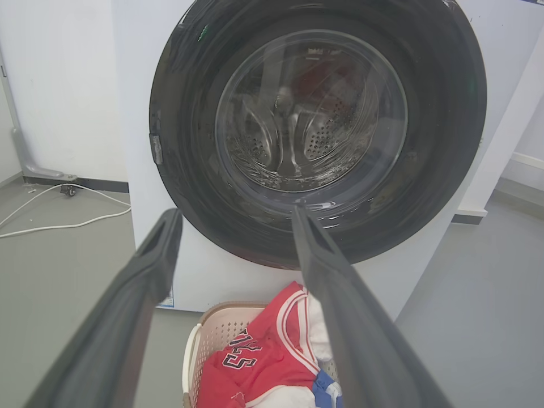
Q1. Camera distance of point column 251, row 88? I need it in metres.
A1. about 0.432m

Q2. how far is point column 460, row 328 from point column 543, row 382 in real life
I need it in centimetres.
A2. about 19.5cm

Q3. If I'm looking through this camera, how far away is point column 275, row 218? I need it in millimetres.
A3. about 512mm

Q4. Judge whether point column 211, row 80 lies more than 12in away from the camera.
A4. yes

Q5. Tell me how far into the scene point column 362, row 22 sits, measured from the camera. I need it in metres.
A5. about 0.358m

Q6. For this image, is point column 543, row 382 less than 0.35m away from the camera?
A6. no

